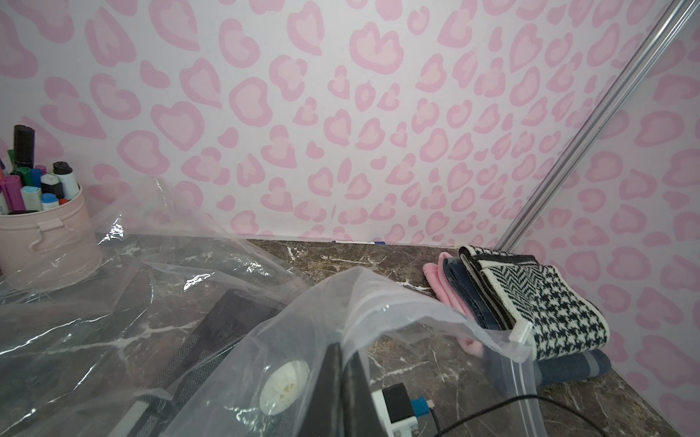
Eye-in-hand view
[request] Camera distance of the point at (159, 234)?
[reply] 44.6 centimetres
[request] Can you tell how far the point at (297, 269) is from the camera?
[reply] 46.8 centimetres
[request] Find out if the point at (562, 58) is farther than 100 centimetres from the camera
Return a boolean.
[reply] false
